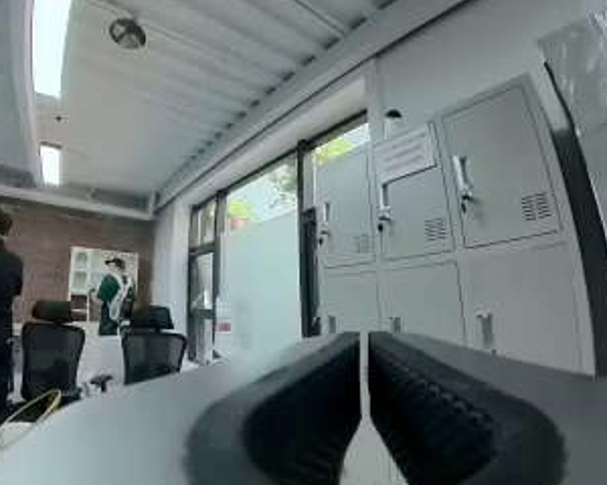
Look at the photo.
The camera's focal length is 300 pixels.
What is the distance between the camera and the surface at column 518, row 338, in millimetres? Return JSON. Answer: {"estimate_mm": 635}
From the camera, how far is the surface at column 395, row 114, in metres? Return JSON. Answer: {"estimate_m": 1.009}
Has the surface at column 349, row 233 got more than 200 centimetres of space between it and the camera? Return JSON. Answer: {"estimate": false}
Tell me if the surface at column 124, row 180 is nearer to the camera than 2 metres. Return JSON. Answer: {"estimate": false}
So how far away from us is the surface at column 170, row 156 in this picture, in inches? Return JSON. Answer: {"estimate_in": 136.6}
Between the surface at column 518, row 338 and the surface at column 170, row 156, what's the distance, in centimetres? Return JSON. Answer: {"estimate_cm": 373.7}
